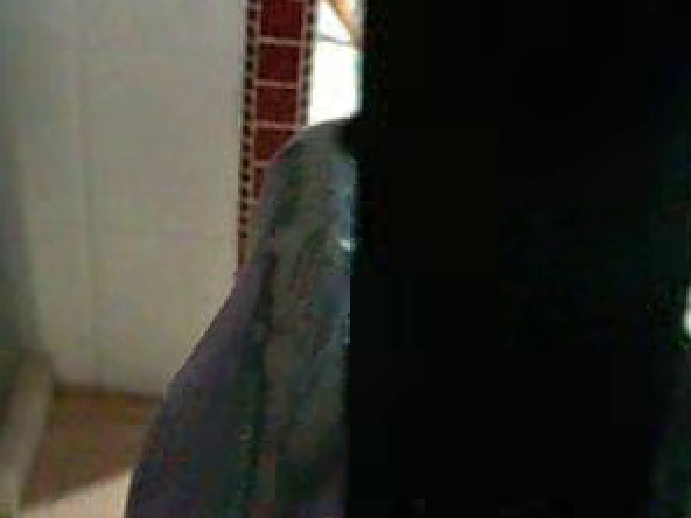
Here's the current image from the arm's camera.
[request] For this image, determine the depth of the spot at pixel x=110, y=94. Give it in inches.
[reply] It's roughly 37.8 inches from the lens.
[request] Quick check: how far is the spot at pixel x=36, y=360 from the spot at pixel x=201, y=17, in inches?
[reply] About 18.7 inches apart.
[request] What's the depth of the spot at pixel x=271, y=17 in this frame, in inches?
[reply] Roughly 35.6 inches.
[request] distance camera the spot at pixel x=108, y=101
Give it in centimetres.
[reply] About 96.5 centimetres.
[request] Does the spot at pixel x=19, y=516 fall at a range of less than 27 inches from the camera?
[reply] No
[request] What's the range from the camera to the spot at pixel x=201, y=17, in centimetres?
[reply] That's 91.1 centimetres.
